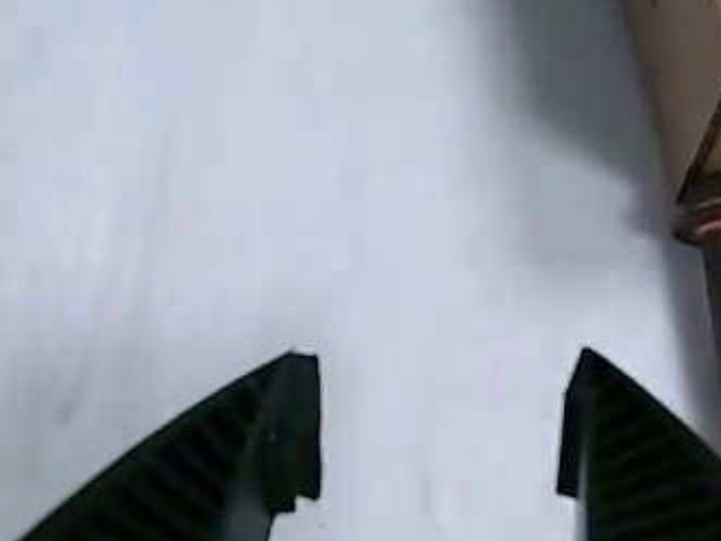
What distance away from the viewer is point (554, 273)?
0.699ft

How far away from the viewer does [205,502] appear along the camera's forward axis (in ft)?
0.341

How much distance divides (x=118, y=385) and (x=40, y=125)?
73 mm

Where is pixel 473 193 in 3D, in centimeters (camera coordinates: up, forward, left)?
(1.8, 22.3, -2.6)

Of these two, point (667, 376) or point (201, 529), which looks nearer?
point (201, 529)

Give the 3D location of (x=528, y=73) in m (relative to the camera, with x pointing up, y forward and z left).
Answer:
(0.048, 0.236, -0.041)

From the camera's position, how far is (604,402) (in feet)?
0.405

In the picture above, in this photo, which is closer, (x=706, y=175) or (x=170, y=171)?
(x=706, y=175)

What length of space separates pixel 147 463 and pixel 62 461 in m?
0.104

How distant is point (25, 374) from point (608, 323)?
12.5cm

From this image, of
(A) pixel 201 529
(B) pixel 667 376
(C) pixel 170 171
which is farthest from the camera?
(C) pixel 170 171

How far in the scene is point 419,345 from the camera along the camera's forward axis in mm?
209

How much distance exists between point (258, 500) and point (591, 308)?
11.4 centimetres

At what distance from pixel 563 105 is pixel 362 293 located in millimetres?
67

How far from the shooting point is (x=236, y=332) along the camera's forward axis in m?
0.214

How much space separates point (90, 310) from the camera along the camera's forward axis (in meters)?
0.219

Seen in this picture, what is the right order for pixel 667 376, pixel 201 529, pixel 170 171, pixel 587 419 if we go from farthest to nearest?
pixel 170 171
pixel 667 376
pixel 587 419
pixel 201 529

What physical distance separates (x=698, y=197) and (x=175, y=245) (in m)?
0.114

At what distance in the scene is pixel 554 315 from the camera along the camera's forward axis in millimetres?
209

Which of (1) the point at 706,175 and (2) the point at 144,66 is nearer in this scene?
(1) the point at 706,175

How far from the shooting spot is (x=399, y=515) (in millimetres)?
194

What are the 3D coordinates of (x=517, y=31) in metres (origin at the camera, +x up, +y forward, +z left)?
(0.059, 0.242, -0.039)

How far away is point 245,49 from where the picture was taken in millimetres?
247
